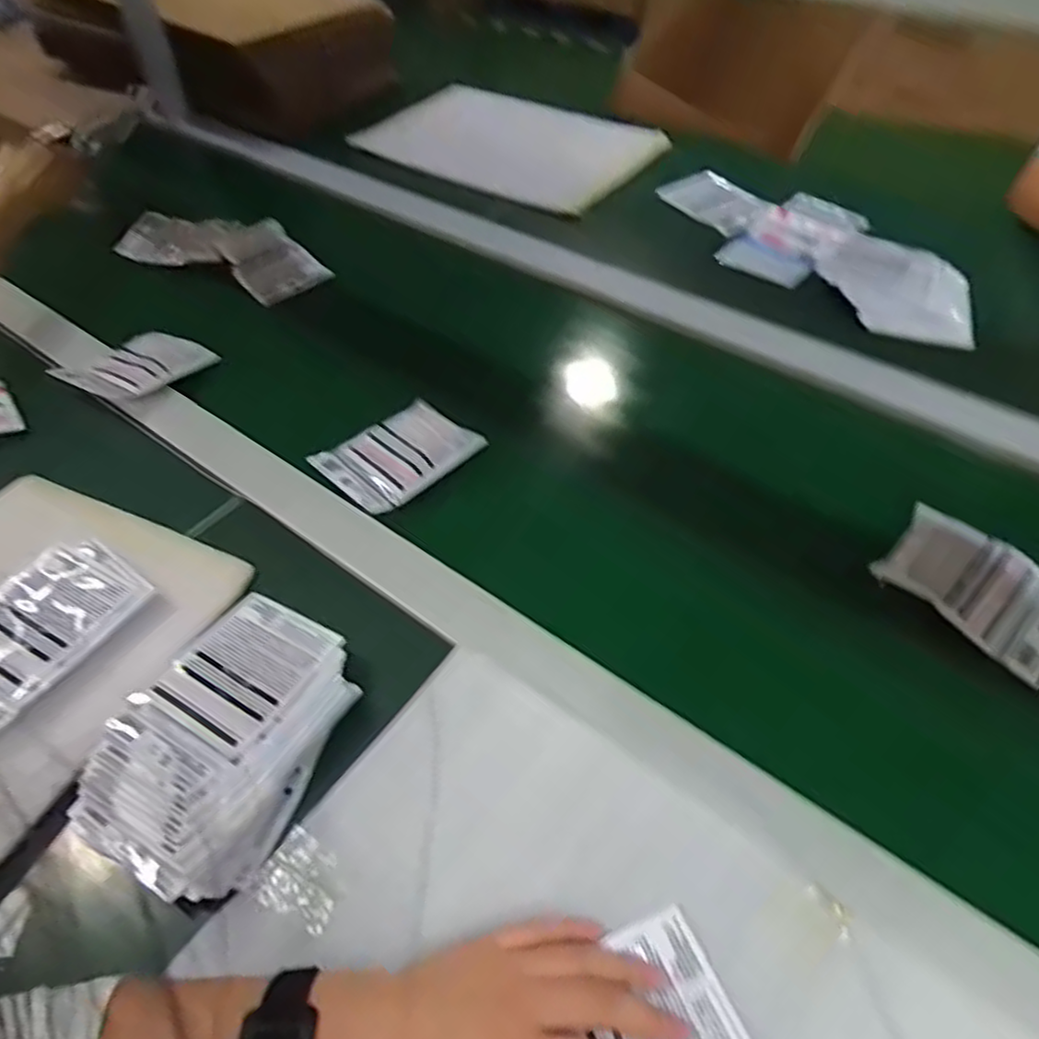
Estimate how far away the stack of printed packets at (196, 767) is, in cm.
48.5
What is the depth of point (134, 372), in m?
0.751
